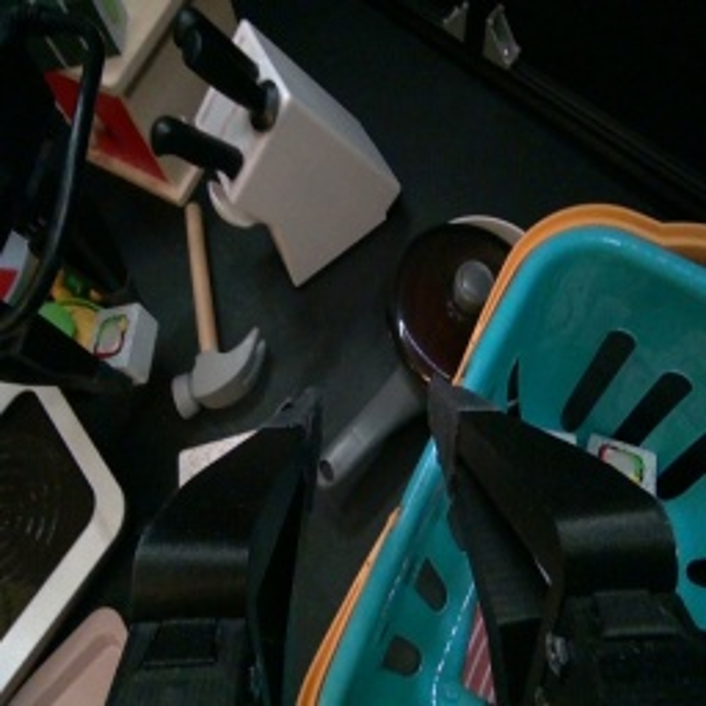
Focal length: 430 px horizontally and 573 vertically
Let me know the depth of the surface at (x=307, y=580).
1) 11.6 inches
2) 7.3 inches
1) 11.6 inches
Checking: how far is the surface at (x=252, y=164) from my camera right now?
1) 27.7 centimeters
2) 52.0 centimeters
1) 27.7 centimeters
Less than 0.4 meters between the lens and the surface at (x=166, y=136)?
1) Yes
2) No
1) Yes
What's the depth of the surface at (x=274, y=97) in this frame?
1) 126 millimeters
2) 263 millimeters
2) 263 millimeters
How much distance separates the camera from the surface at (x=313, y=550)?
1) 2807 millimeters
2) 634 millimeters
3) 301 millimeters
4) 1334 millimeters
3) 301 millimeters
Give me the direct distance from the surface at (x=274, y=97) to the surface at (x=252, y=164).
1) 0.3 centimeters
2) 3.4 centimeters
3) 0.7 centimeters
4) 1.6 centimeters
2) 3.4 centimeters
